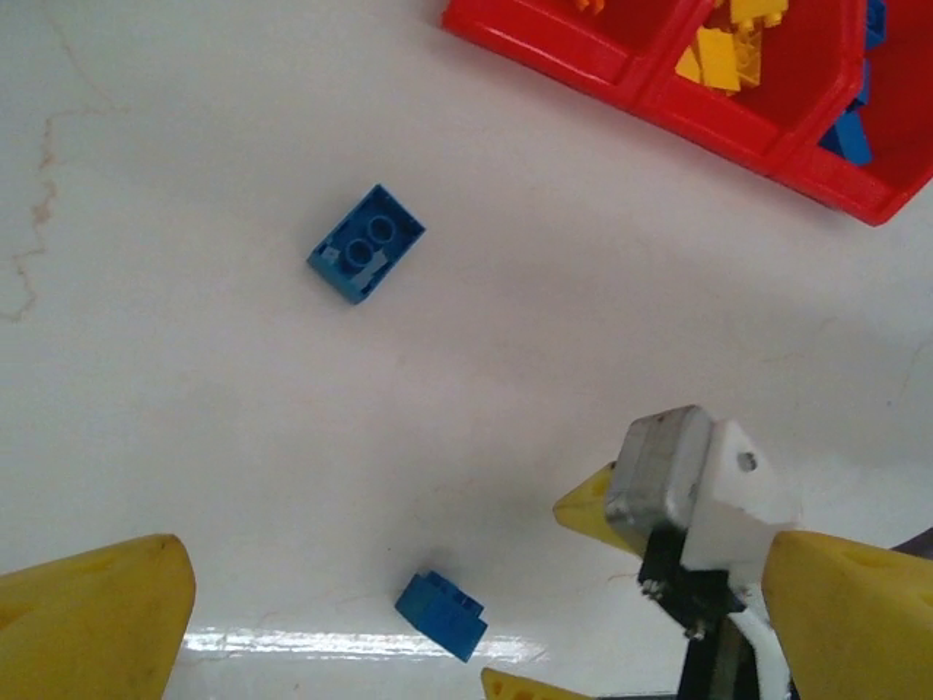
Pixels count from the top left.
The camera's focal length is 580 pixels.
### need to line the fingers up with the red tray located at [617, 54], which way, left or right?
Right

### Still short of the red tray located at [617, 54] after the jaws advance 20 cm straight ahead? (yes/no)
Yes

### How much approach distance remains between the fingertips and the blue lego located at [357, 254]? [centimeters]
~19.0 cm

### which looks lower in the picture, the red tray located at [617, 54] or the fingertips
The fingertips

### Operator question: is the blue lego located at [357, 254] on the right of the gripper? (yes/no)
No

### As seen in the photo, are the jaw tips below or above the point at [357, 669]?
Above

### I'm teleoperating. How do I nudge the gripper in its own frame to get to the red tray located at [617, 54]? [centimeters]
7.9 cm right, 8.2 cm up, 28.2 cm forward

